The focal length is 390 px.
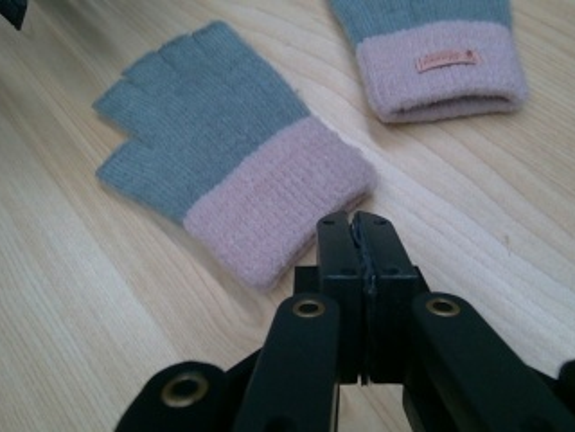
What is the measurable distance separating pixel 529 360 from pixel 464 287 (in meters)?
0.037

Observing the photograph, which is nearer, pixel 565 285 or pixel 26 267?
pixel 565 285

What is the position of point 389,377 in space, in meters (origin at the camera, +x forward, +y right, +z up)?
(0.078, 0.021, -0.033)

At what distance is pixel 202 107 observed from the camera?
0.732ft

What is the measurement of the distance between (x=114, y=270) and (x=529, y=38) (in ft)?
0.841

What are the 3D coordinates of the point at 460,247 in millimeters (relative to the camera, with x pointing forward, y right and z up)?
(171, 78, -14)

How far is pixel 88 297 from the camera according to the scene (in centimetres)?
18.7

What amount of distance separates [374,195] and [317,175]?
31mm

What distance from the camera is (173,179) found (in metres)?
0.205

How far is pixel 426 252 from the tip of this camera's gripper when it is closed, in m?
0.076

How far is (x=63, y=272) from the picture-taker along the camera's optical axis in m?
0.195

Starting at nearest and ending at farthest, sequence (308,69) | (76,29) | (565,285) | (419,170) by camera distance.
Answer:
(565,285) → (419,170) → (308,69) → (76,29)

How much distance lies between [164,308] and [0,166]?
0.133 m

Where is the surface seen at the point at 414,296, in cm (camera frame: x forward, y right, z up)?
(7.7, 2.6, -1.6)

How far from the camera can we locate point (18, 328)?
0.186 m

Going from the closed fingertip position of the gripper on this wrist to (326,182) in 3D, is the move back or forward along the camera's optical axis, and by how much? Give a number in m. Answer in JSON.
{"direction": "forward", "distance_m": 0.065}

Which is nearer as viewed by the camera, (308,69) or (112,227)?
(112,227)

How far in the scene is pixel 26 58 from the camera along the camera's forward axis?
0.262 meters

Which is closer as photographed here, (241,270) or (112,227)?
(241,270)

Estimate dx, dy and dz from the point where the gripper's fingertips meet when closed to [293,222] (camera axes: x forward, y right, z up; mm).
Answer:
(62, -14, 4)

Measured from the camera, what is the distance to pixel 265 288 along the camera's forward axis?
0.569 ft

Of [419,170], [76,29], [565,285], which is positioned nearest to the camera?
[565,285]

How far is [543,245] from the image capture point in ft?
0.543

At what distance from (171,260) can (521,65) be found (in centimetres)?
21.3

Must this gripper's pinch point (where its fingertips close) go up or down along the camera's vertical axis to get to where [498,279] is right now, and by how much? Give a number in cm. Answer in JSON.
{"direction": "down", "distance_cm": 2.1}

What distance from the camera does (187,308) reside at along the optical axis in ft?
0.583
